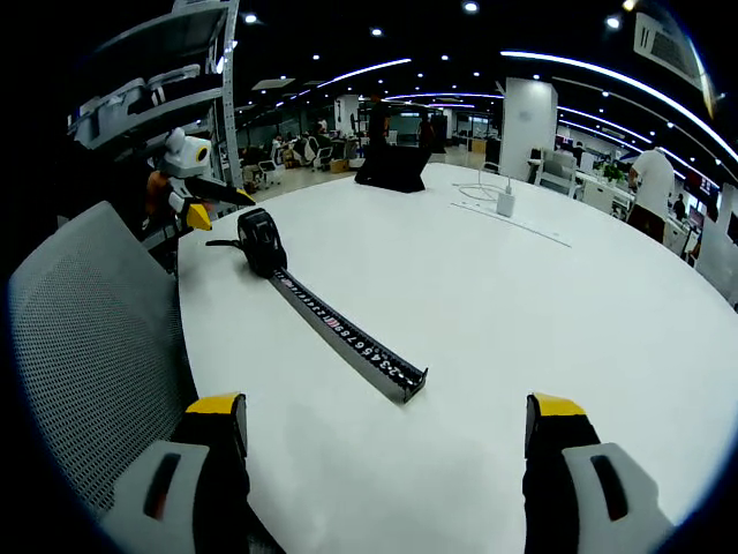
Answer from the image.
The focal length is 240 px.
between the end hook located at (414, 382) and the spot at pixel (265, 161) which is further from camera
spot at pixel (265, 161)
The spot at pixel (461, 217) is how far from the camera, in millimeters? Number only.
477
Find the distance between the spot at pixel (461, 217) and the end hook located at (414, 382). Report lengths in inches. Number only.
15.8
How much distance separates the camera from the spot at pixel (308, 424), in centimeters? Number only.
15.5
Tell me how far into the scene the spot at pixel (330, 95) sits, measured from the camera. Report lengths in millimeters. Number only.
5042
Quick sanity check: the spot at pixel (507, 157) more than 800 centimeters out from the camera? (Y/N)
N
